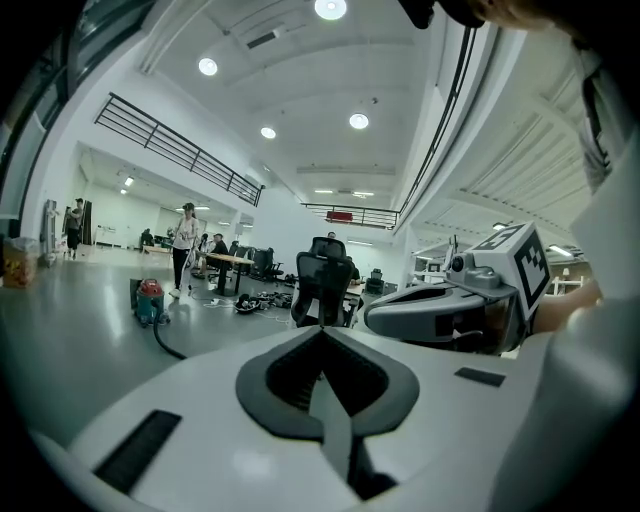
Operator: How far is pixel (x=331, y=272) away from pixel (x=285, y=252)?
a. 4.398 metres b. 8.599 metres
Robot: a
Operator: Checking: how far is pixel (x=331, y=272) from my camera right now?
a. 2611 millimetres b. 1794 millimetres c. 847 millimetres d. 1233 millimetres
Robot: d
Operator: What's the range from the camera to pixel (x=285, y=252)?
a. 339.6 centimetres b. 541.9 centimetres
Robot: b
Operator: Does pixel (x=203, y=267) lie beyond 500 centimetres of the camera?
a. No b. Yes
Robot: a
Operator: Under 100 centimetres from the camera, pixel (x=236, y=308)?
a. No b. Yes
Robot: a
